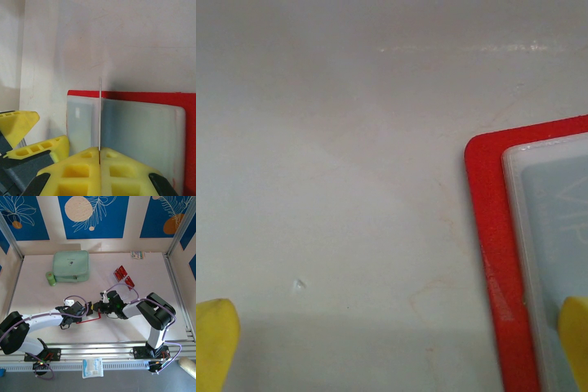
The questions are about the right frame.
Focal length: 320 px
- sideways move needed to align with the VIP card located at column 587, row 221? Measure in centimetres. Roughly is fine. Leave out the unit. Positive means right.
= 6
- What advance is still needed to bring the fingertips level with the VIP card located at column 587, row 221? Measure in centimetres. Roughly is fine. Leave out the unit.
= 2
